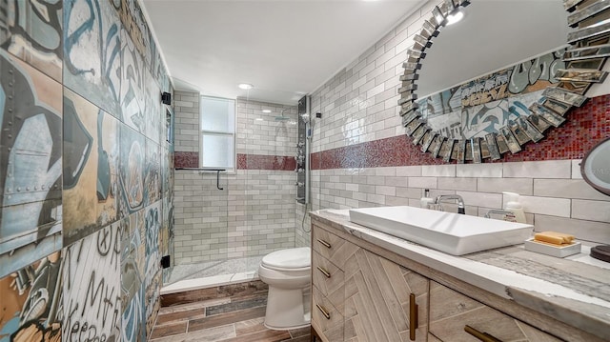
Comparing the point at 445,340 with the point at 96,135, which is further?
the point at 96,135

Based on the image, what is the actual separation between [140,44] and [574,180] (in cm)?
240

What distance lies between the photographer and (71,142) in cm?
78

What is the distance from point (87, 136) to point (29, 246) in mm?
434

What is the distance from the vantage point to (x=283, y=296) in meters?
2.01

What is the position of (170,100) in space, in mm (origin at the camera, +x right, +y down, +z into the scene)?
(-1461, -764, 2521)

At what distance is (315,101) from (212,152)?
1.63 m

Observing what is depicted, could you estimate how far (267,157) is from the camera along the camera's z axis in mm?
3441

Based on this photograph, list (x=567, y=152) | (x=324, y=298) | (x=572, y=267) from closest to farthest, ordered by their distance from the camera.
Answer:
(x=572, y=267)
(x=567, y=152)
(x=324, y=298)

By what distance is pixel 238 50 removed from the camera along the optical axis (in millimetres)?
2098

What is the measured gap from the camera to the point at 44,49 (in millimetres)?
659

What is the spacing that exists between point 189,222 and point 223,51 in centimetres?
220

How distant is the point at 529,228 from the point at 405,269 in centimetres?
49

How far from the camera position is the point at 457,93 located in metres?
1.31

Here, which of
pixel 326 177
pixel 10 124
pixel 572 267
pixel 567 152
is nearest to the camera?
pixel 10 124

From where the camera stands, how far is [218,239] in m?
3.26

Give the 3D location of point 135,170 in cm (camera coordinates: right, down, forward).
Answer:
(-105, -1, 145)

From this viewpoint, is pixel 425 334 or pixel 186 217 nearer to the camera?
pixel 425 334

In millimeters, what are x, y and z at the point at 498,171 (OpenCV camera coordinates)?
(941, 5, 1129)

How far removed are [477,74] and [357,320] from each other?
1382 millimetres

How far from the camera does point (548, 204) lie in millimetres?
959

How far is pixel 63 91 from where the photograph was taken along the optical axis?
2.43 ft

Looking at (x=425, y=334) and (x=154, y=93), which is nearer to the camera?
(x=425, y=334)
